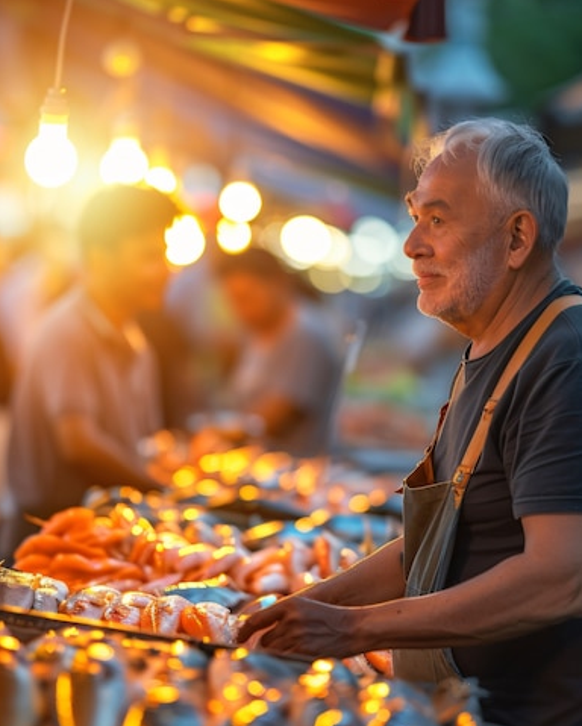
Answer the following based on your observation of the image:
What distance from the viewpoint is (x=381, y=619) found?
2759 mm

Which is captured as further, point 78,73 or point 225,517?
point 78,73

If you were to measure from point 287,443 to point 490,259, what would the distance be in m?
5.27

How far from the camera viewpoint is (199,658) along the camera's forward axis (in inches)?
93.2

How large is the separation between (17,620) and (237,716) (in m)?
0.69

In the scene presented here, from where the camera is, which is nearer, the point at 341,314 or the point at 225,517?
the point at 225,517

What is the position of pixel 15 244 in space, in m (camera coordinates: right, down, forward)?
(-2.56, -1.10, 12.18)

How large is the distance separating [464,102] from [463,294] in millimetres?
20054

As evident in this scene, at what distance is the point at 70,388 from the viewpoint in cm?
582

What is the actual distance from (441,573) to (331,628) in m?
0.36

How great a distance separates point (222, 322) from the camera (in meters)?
11.6

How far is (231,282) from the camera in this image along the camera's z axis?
27.6ft

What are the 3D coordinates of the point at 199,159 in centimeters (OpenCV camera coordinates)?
(-74, -163, 1051)

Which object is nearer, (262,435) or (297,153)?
(262,435)

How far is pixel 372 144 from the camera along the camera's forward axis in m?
9.39

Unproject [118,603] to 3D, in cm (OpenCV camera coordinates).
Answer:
(-43, 60, 322)

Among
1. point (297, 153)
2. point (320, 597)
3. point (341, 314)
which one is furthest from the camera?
point (341, 314)

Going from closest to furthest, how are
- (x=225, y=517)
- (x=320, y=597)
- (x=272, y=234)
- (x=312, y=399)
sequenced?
(x=320, y=597), (x=225, y=517), (x=312, y=399), (x=272, y=234)

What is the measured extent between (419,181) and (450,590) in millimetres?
1083

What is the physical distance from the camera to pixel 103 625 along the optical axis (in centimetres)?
257

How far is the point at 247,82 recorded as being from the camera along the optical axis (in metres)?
8.61

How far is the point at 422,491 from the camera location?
3138mm

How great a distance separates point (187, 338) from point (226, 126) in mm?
1987
